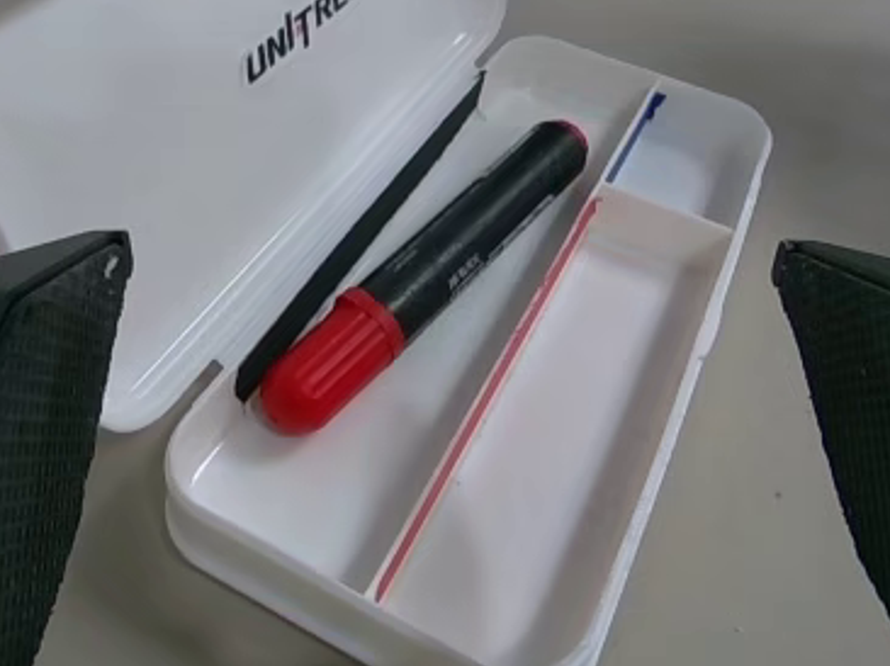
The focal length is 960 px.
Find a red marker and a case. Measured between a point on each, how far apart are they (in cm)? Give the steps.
Red marker: pixel (375, 319), depth ≈ 17.2 cm
Case: pixel (203, 69), depth ≈ 15.6 cm
Difference across the image ≈ 5.1 cm
Depth difference = 17.2 - 15.6 = 1.6 cm
Total distance = sqrt(difference across the image^2 + depth difference^2) = sqrt(5.1^2 + 1.6^2) = 5.3 cm
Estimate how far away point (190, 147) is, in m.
0.156
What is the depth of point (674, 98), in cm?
25.8
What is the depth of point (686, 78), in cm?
28.8
